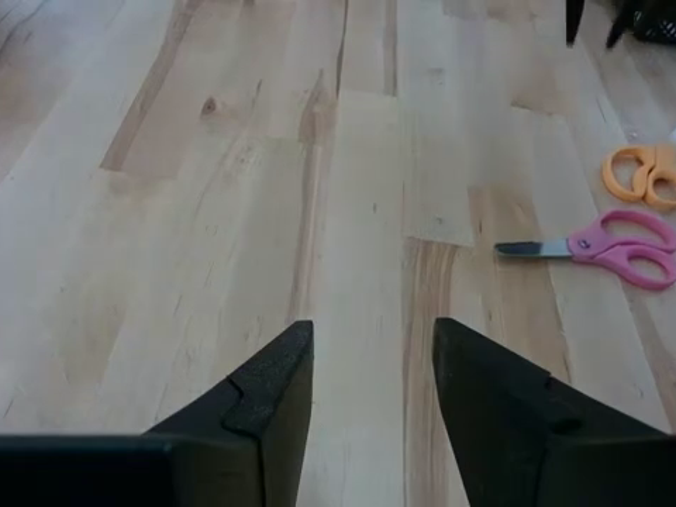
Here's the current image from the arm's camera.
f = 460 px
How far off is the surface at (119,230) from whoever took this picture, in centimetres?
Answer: Somewhere near 23.2 centimetres.
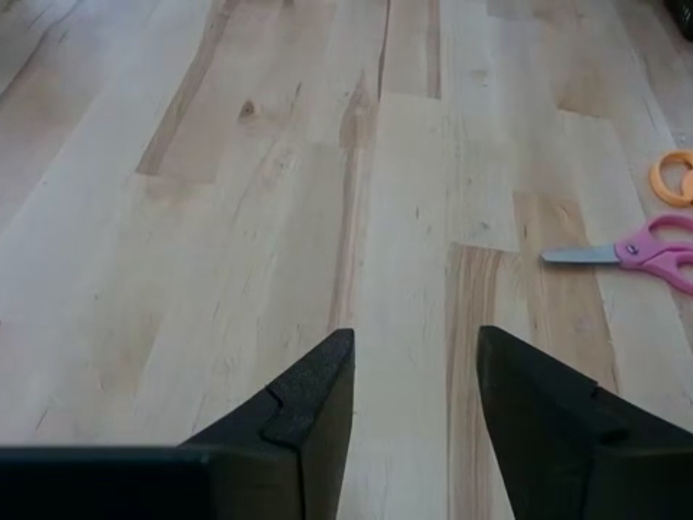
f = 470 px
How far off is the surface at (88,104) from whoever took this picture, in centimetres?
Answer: Somewhere near 29.1 centimetres.
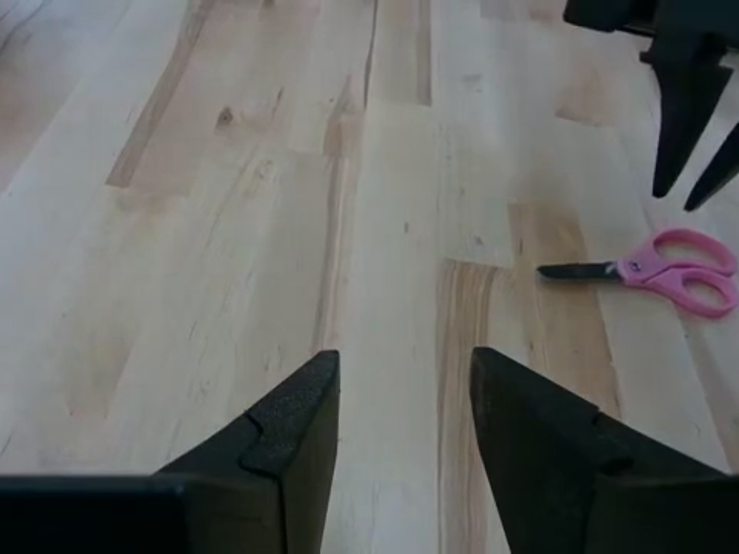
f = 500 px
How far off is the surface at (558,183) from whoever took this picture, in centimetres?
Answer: Somewhere near 30.6 centimetres.
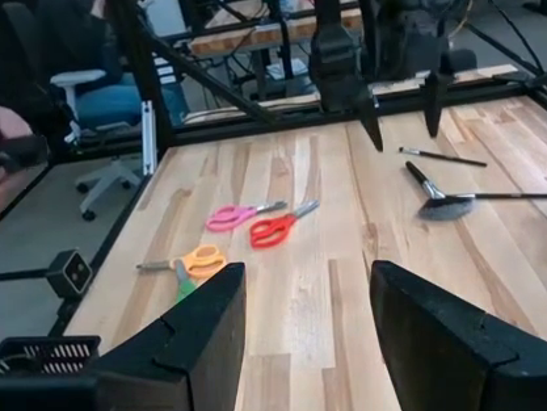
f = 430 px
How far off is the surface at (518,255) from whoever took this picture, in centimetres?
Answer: Somewhere near 47.4 centimetres.
